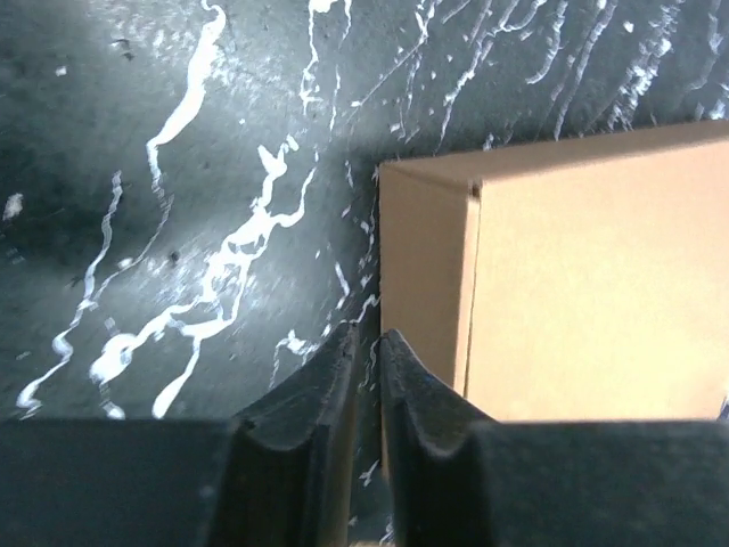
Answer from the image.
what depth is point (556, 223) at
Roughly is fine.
0.19 m.
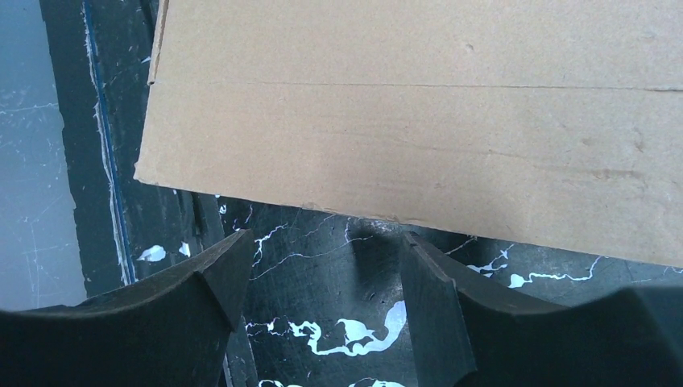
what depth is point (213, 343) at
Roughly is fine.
0.10 m.
